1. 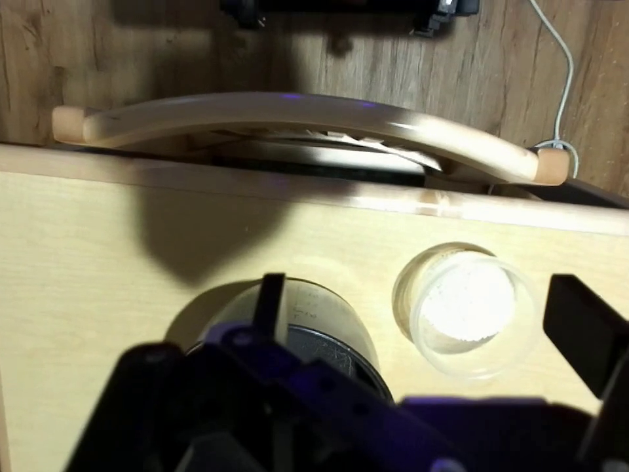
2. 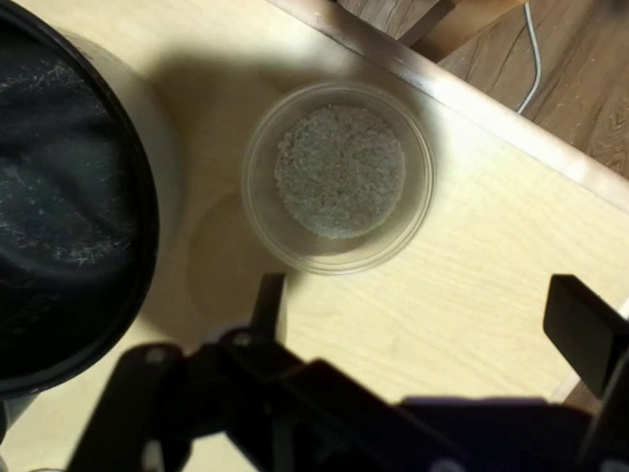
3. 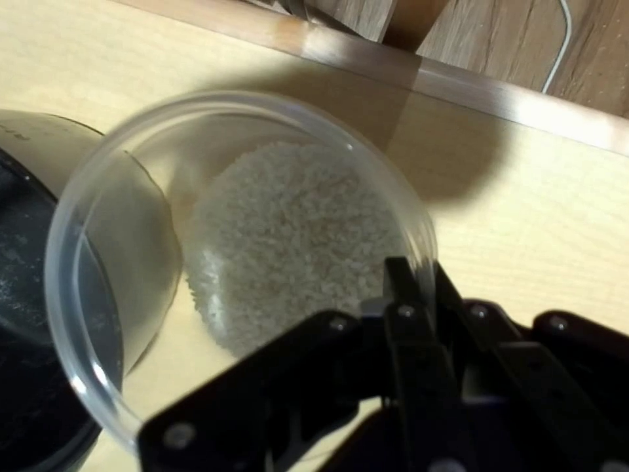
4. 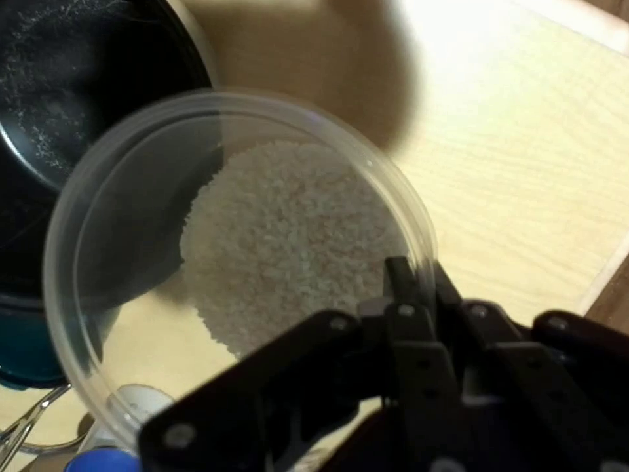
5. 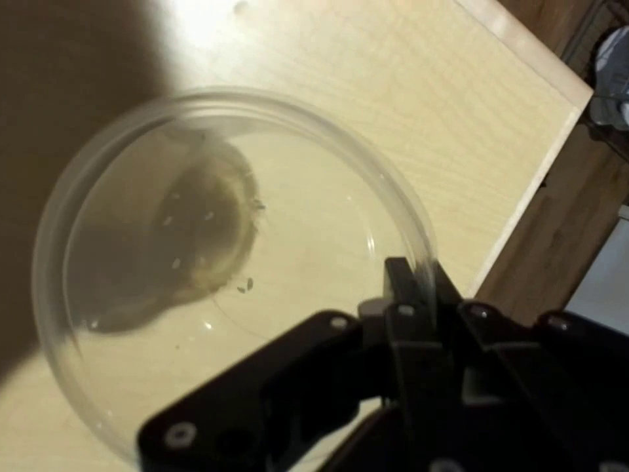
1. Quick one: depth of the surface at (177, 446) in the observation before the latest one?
Roughly 0.08 meters.
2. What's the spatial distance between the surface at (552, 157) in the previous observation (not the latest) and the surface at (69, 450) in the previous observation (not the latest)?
Roughly 0.63 meters.
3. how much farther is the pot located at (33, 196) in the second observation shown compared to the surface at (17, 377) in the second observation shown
Roughly 0.10 meters.
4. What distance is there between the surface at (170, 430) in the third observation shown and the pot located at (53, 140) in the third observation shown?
Roughly 0.26 meters.
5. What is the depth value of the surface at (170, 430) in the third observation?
Roughly 0.09 meters.
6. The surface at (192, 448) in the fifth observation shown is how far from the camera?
Roughly 0.08 meters.
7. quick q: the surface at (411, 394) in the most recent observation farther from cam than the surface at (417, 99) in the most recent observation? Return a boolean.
False
